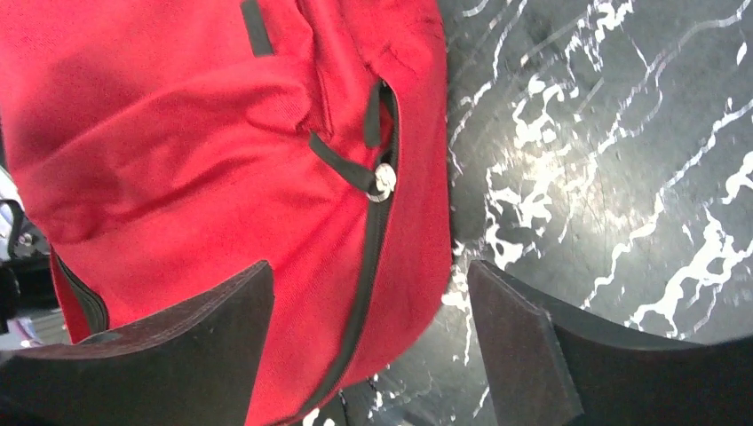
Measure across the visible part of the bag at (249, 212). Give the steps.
Actual span ≈ 28.5 cm
Edges: (27, 212), (449, 212)
Span in pixels = 449 - 27 = 422 px
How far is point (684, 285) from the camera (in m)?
0.232
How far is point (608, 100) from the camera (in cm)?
24.0
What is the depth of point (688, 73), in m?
0.225
